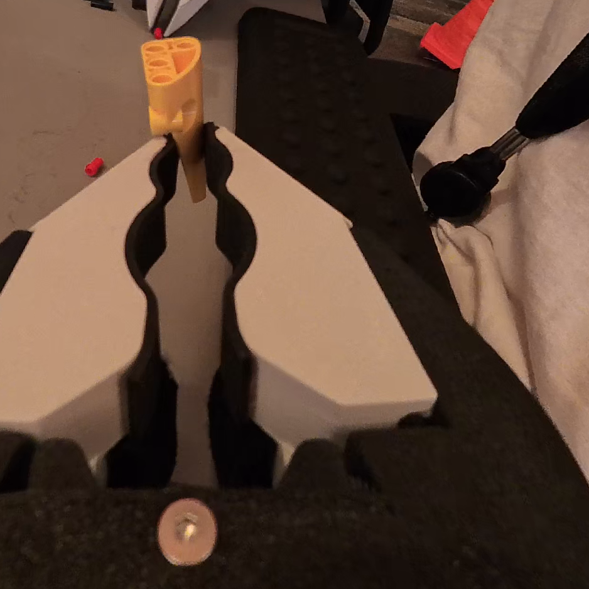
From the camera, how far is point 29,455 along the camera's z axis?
0.062m

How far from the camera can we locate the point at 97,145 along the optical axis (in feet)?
0.771

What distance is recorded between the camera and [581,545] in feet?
0.217

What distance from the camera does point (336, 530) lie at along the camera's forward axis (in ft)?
0.190

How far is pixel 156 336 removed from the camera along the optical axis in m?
0.080

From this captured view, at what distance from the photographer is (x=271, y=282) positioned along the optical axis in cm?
8.6

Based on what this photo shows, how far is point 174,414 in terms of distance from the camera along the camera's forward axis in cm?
18.2
